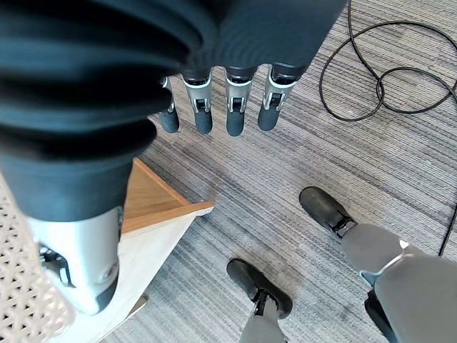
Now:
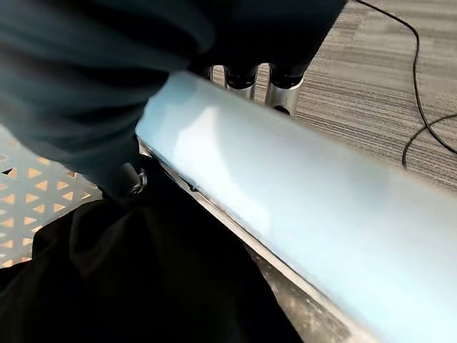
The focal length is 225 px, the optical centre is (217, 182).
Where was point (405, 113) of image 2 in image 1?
[337, 22]
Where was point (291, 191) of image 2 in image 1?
out of view
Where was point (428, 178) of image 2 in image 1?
[338, 96]
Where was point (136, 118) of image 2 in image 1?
out of view
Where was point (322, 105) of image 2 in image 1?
hidden
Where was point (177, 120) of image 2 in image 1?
out of view
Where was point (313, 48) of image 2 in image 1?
on the gripper
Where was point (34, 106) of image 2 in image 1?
out of view
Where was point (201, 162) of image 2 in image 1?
out of view
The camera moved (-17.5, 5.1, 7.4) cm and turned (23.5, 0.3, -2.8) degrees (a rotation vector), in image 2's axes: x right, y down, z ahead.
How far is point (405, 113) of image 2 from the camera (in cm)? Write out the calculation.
Same point in image 1: (337, 22)
Lens distortion: small
With the camera's turn undone = (337, 22) rotated by (-23.5, -0.3, 2.8) degrees = (320, 139)
Disparity in x = 320 - 405 = -85 px
Pixels from centre = 320 - 217 = 103 px
Depth = (focal length × move right - pixels from centre × move ahead) / disparity = (225 × (-17.5) - 103 × 7.4) / (-85) = (-3937.5 - 762.2) / (-85) = -4699.7 / (-85) = 55.3 cm
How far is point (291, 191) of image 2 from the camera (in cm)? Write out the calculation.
Same point in image 1: out of view, so can't triangulate
Estimated depth ≈ 6.9 cm
